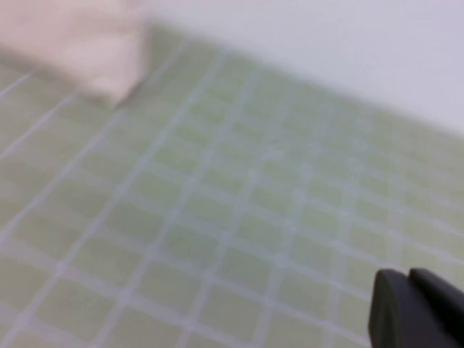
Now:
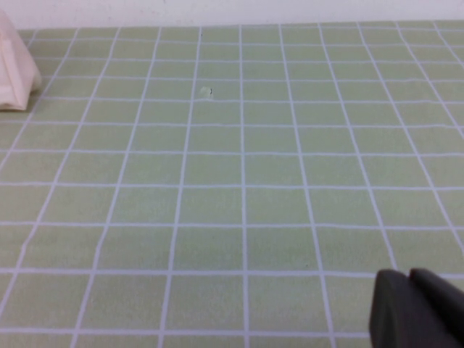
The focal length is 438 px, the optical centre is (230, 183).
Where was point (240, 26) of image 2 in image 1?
[331, 91]
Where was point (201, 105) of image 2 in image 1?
[273, 158]
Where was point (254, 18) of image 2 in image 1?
[346, 88]
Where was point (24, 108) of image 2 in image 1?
[121, 102]
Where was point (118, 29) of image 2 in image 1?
[224, 50]
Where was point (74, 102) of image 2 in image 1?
[164, 111]
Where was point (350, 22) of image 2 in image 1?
[432, 126]
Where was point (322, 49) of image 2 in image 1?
[399, 144]
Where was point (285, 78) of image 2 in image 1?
[356, 161]
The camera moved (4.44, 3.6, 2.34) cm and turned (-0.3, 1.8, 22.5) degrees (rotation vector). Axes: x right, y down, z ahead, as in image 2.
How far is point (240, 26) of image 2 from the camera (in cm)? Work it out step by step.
In image 1: (331, 91)
Lens distortion: small
With the camera's turn undone = (331, 91) rotated by (0.3, -1.8, -22.5) degrees = (274, 60)
Parallax in x = 274 - 240 = 34 px
Pixels from centre = 274 - 230 = 44 px
Depth = (focal length * move right - pixels from centre * move ahead) / parallax = (438 * 4.44 - 44 * 2.34) / 34 = (1944.72 - 102.96) / 34 = 1841.76 / 34 = 54.2 cm
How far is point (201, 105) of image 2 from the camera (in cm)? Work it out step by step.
In image 1: (273, 158)
Lens distortion: small
With the camera's turn undone = (273, 158) rotated by (0.3, -1.8, -22.5) degrees = (246, 144)
Parallax in x = 246 - 201 = 45 px
Pixels from centre = 246 - 230 = 16 px
Depth = (focal length * move right - pixels from centre * move ahead) / parallax = (438 * 4.44 - 16 * 2.34) / 45 = (1944.72 - 37.44) / 45 = 1907.28 / 45 = 42.4 cm
